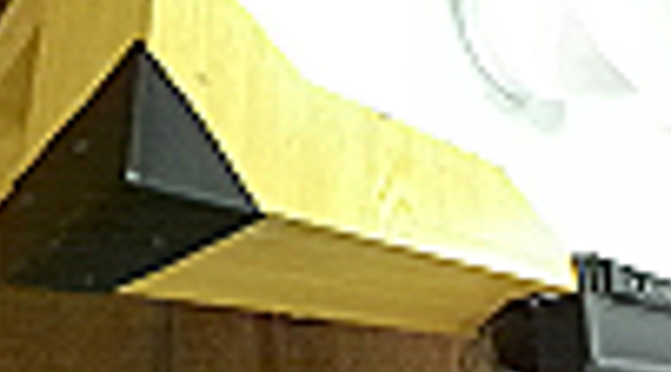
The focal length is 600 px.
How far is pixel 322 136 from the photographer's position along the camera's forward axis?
251 millimetres

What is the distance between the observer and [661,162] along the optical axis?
0.597 metres

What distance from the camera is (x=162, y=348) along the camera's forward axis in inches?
38.84

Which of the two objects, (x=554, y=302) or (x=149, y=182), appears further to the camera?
(x=554, y=302)

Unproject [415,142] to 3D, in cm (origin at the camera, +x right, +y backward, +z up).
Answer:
(3.8, -29.3, 2.1)

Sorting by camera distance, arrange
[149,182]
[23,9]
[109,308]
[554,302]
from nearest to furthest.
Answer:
[149,182], [554,302], [23,9], [109,308]

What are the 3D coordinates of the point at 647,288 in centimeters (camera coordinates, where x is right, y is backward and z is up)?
(20.8, -40.3, -6.9)

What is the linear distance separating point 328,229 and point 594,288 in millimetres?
214

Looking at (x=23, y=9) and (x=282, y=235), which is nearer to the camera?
(x=282, y=235)

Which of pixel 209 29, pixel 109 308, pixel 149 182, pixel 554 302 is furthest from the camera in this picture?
pixel 109 308

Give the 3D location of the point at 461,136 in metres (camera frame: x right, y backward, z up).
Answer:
(0.073, -0.353, 0.029)

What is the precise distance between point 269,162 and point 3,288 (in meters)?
0.808

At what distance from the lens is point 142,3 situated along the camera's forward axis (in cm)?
21.7

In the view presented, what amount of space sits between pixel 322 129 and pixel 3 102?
35.4cm

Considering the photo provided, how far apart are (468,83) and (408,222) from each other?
0.142 meters

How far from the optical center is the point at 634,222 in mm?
501

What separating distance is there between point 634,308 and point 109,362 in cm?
78.6

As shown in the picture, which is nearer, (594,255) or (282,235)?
(282,235)

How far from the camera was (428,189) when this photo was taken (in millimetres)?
289

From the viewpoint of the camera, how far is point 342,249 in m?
0.260

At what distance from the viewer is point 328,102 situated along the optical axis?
0.260m

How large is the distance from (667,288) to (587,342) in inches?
4.23

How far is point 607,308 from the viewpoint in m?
0.376
